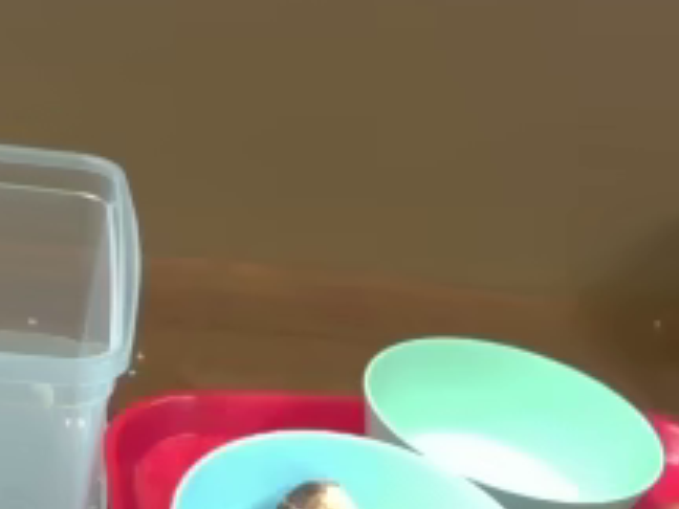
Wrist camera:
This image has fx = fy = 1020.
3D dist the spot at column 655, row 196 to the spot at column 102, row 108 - 0.339 metres
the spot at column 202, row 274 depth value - 0.597 metres
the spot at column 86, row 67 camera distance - 0.567 metres
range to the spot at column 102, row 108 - 0.578 metres
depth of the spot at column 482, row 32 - 0.602 metres
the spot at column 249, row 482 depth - 0.354 metres
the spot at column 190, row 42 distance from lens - 0.573 metres
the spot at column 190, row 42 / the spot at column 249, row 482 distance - 0.298 metres
